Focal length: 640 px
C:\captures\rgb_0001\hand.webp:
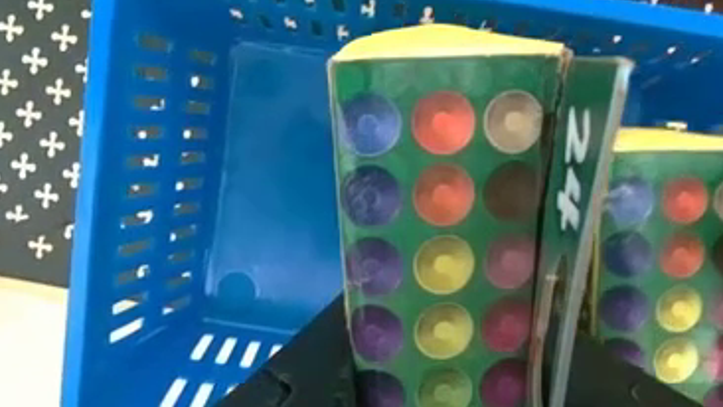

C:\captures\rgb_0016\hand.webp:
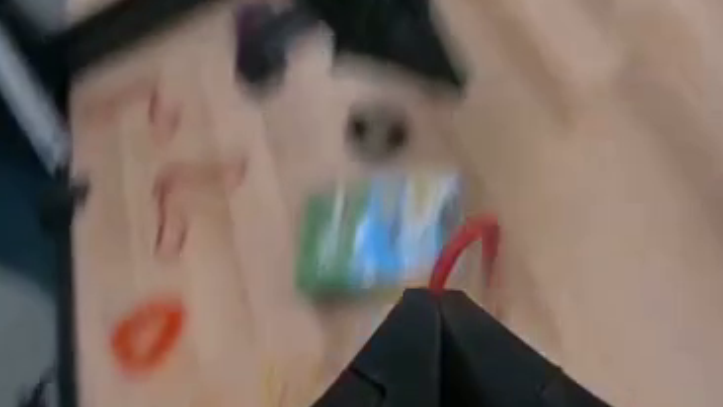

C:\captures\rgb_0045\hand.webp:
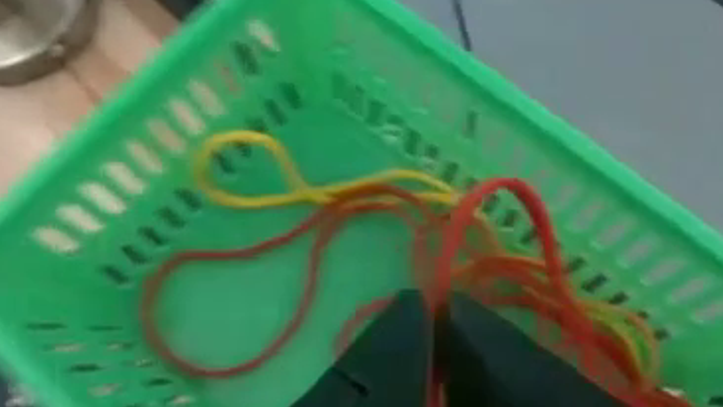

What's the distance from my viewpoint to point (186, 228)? Around 188 mm.
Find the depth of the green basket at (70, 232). Looks like 148 mm.
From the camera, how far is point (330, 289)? Around 183 mm.
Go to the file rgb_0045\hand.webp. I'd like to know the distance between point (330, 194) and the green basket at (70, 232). The distance is about 71 mm.
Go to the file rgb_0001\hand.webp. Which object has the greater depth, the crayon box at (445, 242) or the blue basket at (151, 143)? The blue basket is more distant.
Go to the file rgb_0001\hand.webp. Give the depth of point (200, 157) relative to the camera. Looks like 180 mm.
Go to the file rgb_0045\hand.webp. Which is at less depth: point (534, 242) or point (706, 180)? Point (534, 242), I think.
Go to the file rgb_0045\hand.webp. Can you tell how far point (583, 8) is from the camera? 1336 mm.
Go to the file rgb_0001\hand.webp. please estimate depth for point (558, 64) About 69 mm.
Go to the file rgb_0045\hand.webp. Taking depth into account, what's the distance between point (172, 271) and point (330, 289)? Somewhere around 46 mm.
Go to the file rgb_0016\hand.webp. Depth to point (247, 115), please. It's about 563 mm away.
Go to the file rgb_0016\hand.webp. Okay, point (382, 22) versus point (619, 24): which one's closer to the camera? Point (382, 22), by the look of it.
